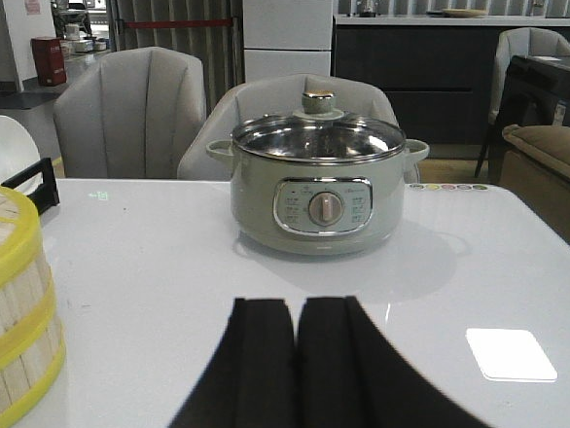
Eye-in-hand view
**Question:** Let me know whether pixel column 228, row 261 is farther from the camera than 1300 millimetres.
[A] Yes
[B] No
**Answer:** B

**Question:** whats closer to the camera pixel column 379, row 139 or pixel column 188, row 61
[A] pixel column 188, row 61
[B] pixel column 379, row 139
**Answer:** B

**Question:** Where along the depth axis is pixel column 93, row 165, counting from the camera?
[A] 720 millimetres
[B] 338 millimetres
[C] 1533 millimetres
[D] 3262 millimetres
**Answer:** C

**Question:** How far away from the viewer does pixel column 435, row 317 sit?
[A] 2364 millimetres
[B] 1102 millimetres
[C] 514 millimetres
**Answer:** C

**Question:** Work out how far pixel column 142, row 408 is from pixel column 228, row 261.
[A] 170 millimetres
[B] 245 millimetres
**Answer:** B

